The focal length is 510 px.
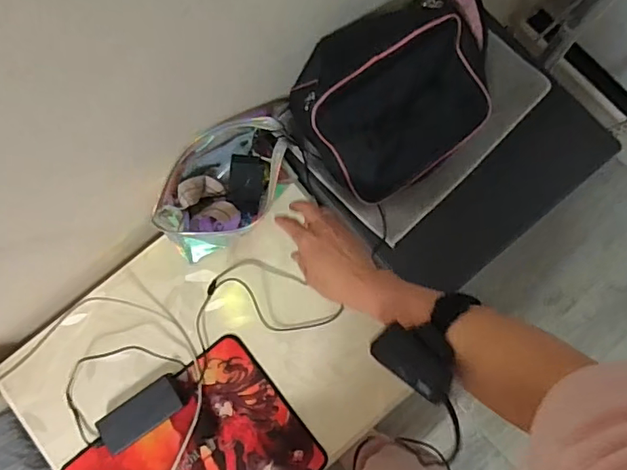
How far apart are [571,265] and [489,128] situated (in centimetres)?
68.2

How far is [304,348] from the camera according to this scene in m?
0.76

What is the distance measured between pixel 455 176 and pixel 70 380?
0.64 meters

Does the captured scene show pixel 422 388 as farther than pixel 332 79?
No

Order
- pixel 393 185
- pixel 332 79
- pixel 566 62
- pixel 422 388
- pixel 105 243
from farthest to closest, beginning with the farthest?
pixel 566 62, pixel 105 243, pixel 393 185, pixel 332 79, pixel 422 388

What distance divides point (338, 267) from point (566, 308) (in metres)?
0.98

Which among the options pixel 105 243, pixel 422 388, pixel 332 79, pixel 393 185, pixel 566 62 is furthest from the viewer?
pixel 566 62

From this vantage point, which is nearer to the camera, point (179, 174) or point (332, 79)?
point (332, 79)

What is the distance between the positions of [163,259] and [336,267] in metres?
0.37

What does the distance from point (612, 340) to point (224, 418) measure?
0.97 m

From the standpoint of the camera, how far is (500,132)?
0.76 meters

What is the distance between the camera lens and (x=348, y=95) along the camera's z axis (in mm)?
624

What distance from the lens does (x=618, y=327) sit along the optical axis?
3.989 feet

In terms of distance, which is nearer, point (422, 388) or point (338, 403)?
point (422, 388)

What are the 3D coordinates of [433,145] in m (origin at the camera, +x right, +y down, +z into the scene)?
(0.160, -0.120, 0.687)

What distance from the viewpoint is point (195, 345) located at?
75.6cm

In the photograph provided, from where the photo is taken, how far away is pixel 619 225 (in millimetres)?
1334

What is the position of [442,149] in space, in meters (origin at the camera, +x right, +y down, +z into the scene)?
(0.174, -0.116, 0.693)

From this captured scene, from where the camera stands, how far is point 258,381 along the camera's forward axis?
745mm

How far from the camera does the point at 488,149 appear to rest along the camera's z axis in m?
0.76

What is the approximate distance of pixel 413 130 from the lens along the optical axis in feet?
2.20

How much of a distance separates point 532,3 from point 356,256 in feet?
3.44

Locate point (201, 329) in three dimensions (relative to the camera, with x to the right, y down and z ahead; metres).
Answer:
(-0.166, 0.139, 0.759)
